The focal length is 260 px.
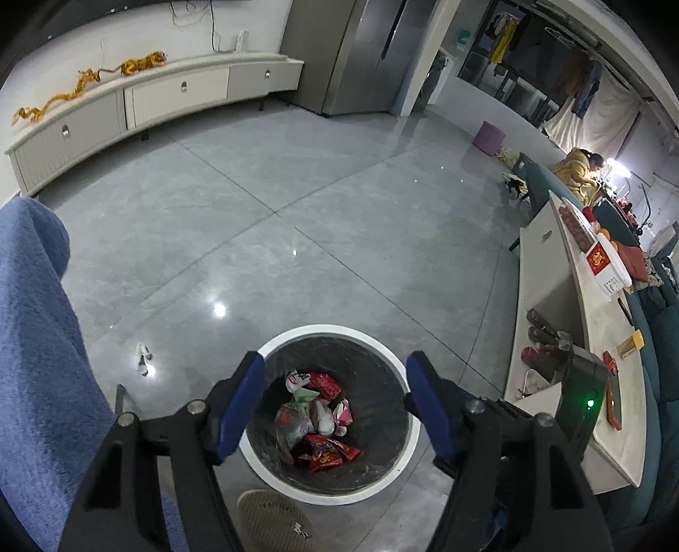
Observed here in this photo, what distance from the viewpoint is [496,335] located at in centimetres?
83.0

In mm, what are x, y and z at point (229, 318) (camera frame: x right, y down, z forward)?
(-265, 80, 611)

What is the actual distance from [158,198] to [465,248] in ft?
4.251

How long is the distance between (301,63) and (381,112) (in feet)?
3.340

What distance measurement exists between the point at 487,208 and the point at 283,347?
5.376 ft

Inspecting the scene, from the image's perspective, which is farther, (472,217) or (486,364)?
(472,217)

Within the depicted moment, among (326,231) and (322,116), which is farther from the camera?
(322,116)

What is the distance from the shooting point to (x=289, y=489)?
228mm

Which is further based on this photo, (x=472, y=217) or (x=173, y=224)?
(x=472, y=217)

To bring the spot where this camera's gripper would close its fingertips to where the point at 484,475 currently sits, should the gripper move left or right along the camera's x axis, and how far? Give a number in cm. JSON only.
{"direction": "right", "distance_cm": 3.8}

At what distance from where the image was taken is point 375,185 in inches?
45.09

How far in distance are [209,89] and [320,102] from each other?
77.7cm

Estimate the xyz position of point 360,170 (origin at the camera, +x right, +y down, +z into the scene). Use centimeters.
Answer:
(11.9, -56.7, 119.0)

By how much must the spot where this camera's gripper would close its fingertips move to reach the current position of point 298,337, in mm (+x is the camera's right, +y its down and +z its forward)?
(-52, 36, 222)

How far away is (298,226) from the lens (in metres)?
0.856

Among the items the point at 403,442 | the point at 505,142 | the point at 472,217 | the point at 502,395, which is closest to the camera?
the point at 403,442

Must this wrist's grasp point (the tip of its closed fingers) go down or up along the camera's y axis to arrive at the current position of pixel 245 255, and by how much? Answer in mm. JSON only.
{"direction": "up", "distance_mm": 126}

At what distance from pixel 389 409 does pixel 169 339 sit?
0.517m

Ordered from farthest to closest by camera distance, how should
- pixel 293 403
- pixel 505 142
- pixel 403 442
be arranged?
pixel 505 142 → pixel 293 403 → pixel 403 442

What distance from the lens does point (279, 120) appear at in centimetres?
135.5

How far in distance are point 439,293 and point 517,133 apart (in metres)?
3.353

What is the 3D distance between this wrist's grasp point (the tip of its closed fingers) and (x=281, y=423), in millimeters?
333

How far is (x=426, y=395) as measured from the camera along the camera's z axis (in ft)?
0.288

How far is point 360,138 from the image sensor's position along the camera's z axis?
4.800 feet

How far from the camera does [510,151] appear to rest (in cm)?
245.1

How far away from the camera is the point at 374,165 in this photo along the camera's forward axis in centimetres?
127.4

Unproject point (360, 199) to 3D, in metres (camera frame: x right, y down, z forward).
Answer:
(0.103, -0.363, 1.044)
